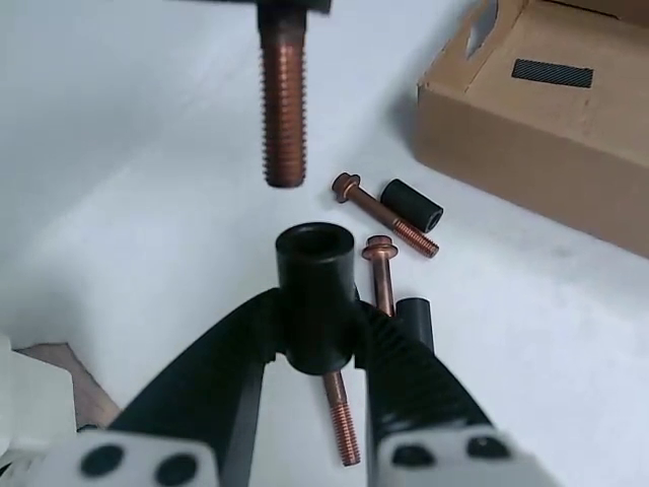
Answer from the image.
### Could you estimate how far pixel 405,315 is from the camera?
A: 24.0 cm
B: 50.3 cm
A

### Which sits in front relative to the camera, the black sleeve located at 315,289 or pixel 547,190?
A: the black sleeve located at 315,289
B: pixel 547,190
A

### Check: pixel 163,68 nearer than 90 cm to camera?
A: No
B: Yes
B

